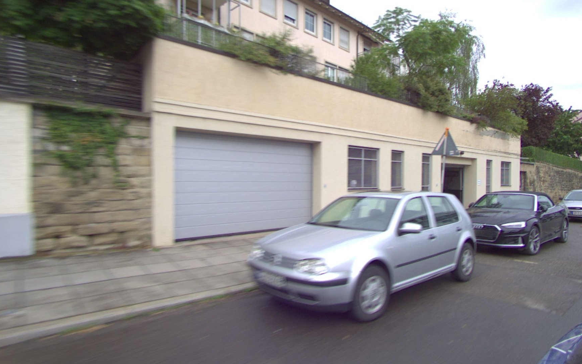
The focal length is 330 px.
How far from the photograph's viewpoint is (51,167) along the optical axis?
5846mm

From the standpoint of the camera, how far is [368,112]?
1114 cm

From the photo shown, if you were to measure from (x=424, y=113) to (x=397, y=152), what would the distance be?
6.66ft

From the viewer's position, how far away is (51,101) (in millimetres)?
6194

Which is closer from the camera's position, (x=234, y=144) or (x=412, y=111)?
(x=234, y=144)

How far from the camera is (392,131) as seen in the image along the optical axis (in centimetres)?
1203

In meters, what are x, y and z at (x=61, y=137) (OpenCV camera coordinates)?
(-4.03, -0.76, 5.92)

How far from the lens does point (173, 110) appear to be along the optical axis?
7051mm

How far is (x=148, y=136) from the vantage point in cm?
685

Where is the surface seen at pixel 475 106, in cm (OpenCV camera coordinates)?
(1007, -397, 1814)

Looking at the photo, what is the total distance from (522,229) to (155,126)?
8.05m

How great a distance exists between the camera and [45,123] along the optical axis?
582 cm

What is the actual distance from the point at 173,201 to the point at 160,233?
0.84m

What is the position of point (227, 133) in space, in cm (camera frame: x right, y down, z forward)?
(-149, -110, 787)

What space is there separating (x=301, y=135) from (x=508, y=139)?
16.0 metres

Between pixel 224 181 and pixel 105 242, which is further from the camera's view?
pixel 224 181

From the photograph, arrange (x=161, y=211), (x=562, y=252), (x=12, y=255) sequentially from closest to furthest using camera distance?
1. (x=12, y=255)
2. (x=161, y=211)
3. (x=562, y=252)

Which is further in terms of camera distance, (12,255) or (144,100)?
(144,100)

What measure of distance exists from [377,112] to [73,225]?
366 inches

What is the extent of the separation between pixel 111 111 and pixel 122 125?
358 millimetres

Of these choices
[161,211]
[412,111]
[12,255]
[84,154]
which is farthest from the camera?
[412,111]

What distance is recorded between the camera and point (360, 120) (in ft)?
35.8

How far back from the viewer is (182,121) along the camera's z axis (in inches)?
282
